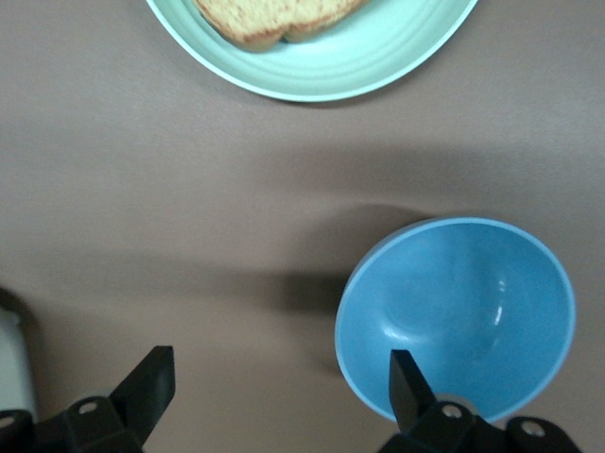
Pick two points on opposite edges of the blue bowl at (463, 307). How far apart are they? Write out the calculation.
Actual span ~ 13.7 cm
Edges: (336, 319), (575, 319)
Span in pixels = 575 - 336 = 239 px
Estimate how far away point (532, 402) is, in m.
0.281
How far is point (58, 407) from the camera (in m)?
0.288
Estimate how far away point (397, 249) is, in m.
0.246
